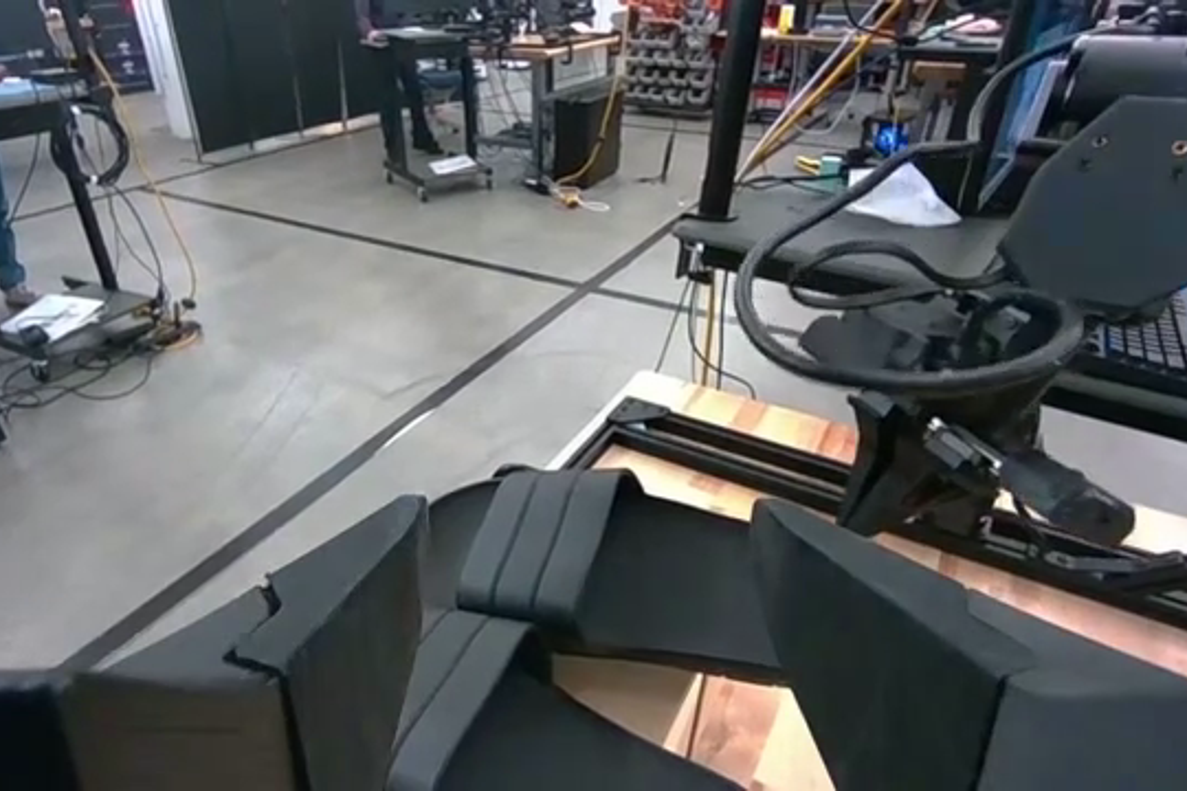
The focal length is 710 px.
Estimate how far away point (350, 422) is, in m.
2.41
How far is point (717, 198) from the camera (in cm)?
109.2
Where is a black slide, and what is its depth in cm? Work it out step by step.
Location: (588, 559)
Endpoints: (596, 654), (625, 470)
Span in pixels = √((625 − 596)² + (654 − 470)²) = 186 px
Real span ≈ 10.7 cm
Depth = focal length × real span / span in pixels = 710 × 10.7 / 186 = 40.8 cm
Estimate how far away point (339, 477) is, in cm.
216.6
